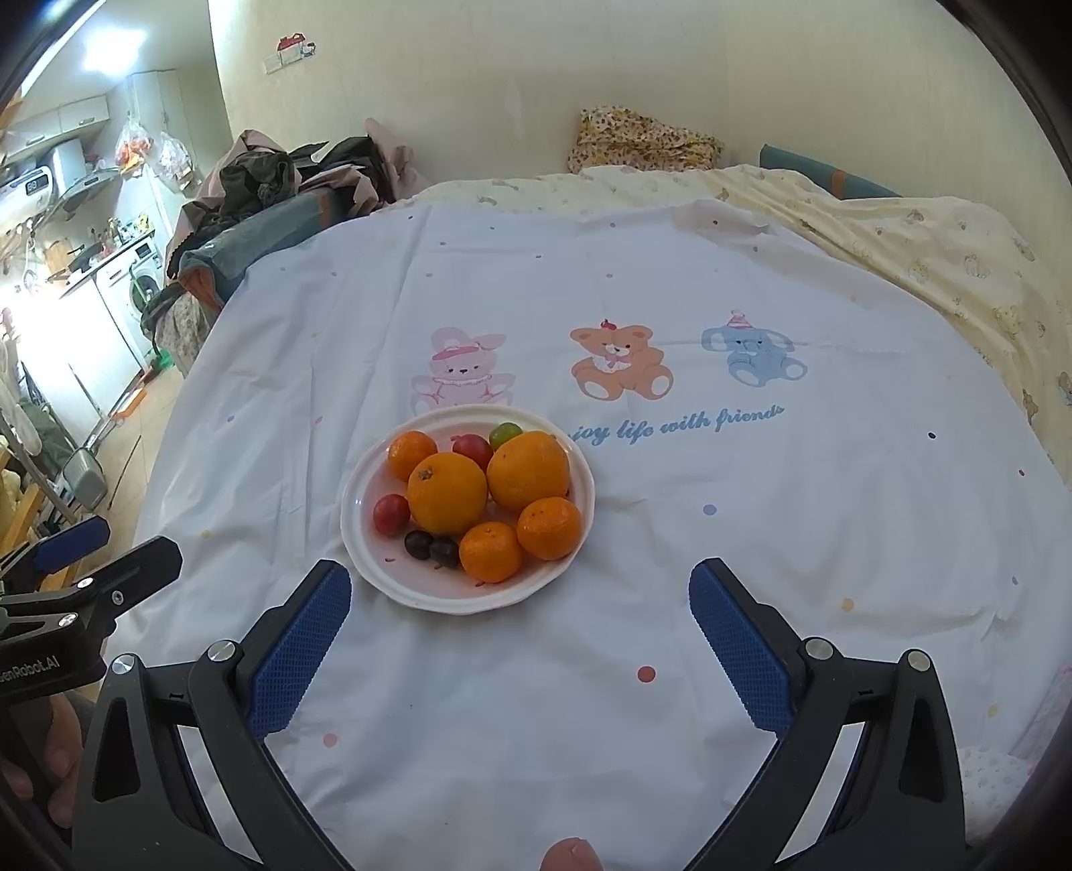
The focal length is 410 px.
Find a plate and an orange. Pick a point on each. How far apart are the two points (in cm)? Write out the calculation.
Plate: at (411, 581), depth ≈ 27.7 cm
Orange: at (530, 467), depth ≈ 29.0 cm
Offset across the image ≈ 11.8 cm
Depth offset = 29.0 − 27.7 = 1.3 cm
Distance = √(offset across the image² + depth offset²) = √(11.8² + 1.3²) = 11.9 cm
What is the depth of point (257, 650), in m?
0.066
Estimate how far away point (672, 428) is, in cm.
35.0
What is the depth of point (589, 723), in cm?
19.3
